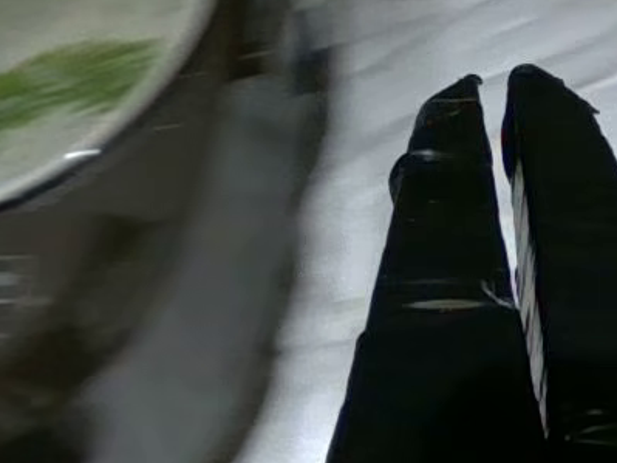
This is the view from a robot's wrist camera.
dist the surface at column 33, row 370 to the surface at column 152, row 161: 10.3 centimeters.
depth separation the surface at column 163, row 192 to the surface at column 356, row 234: 14.1 centimeters.
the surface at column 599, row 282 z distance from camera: 9.0 centimeters.
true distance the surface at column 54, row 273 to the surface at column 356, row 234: 22.0 centimeters.
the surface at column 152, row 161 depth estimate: 44.2 centimeters.
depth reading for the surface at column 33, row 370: 38.7 centimeters.
